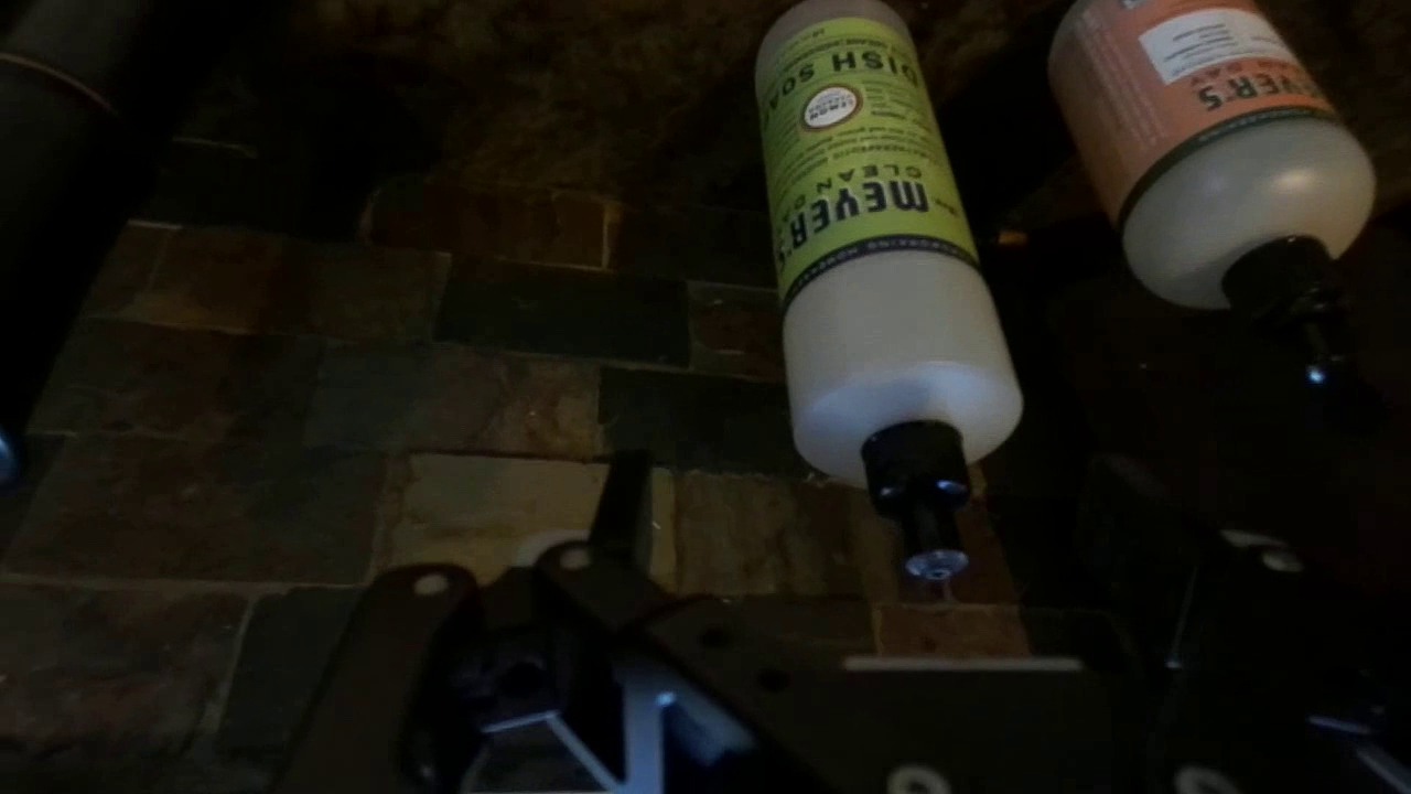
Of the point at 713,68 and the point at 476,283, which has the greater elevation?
point at 476,283
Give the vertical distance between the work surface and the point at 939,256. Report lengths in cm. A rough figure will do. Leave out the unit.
14
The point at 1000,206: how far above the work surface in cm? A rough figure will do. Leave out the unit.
0
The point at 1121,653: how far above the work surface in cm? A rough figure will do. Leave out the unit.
20
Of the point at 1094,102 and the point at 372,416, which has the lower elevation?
point at 1094,102
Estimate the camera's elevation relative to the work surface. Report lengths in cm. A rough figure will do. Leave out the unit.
30
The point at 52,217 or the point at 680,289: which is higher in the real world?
point at 52,217
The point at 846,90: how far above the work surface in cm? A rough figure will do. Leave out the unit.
7
